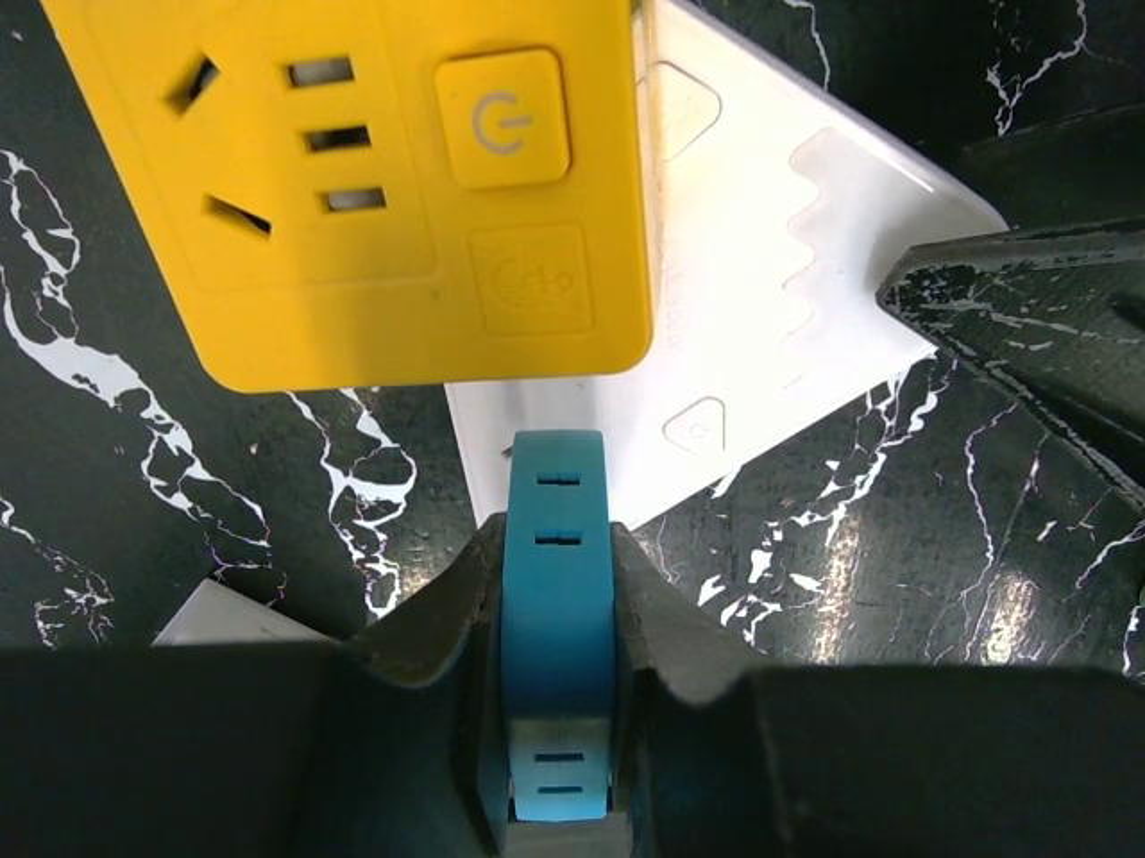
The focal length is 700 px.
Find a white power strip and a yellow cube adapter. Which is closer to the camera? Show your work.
White power strip: pixel (793, 204), depth ≈ 12.7 cm
Yellow cube adapter: pixel (387, 192), depth ≈ 7.3 cm
Compare the depths: 7.3 < 12.7
Answer: yellow cube adapter
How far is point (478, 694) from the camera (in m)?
0.07
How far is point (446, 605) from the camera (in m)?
0.09
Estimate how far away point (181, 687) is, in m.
0.03
